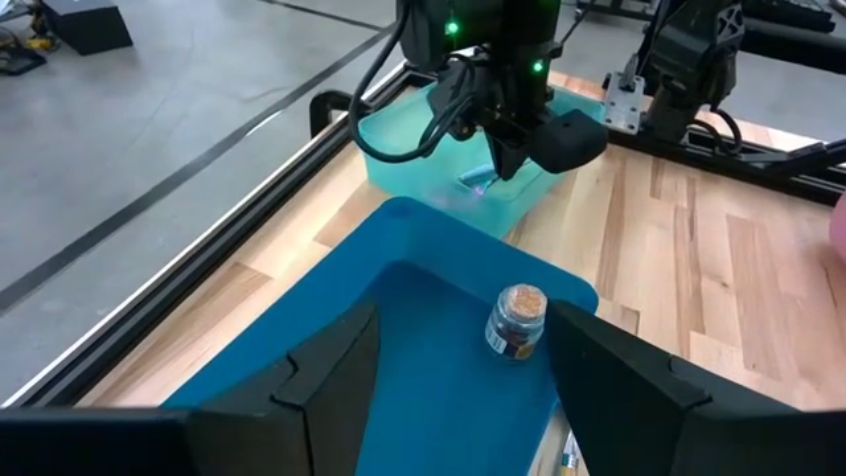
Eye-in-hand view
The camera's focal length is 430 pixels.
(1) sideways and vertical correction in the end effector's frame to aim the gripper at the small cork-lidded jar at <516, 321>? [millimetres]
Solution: right: 53 millimetres; down: 103 millimetres
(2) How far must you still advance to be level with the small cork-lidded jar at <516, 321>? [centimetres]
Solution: approx. 17.3 centimetres
